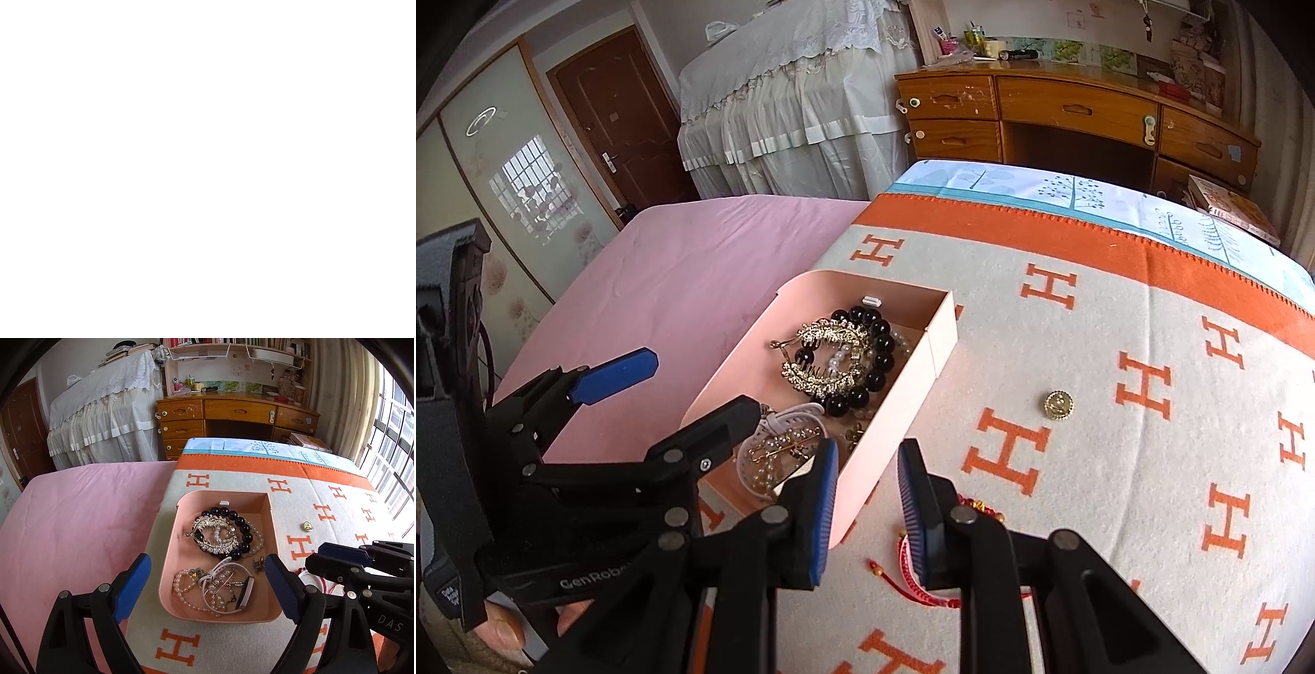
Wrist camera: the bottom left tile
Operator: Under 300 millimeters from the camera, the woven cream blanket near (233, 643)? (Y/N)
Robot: Y.
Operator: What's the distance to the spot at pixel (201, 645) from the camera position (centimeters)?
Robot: 13.8 centimeters.
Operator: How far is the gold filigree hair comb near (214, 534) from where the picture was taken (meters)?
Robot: 0.230 meters.
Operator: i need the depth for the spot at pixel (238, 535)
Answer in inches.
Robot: 9.1 inches.
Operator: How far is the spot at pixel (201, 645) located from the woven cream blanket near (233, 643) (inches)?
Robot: 1.4 inches.
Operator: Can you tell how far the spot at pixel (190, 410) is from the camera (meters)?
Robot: 0.936 meters.
